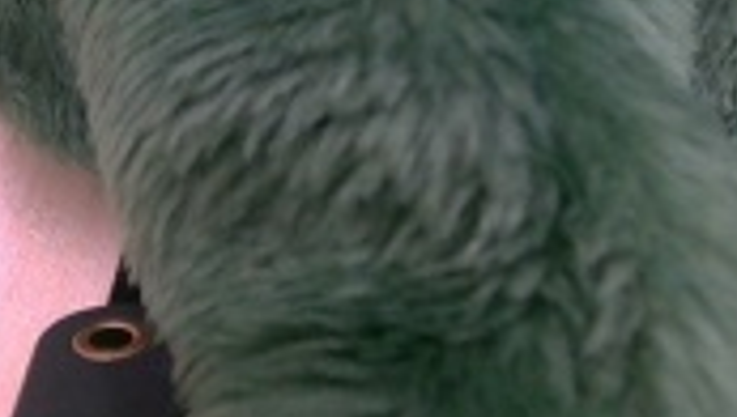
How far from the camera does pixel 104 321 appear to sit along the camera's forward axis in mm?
77

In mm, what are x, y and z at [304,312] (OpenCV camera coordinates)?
(-4, 6, 55)

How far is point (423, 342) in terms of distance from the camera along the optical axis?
2.12 inches

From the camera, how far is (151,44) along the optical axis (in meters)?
0.057

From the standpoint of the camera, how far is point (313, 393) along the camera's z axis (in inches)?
2.14

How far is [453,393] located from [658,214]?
0.016 metres

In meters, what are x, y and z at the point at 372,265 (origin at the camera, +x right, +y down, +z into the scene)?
(0.000, 0.003, 0.054)

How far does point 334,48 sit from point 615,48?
1.7cm

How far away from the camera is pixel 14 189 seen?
113mm

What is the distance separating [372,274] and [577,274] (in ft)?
0.038

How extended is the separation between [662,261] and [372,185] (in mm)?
17

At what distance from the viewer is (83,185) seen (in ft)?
0.339

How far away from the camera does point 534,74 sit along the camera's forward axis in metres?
0.055

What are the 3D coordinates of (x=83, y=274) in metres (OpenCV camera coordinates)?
(-0.034, 0.008, 0.106)

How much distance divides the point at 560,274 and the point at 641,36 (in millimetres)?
16

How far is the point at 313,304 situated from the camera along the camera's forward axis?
5.5cm

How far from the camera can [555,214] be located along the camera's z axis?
0.054 m
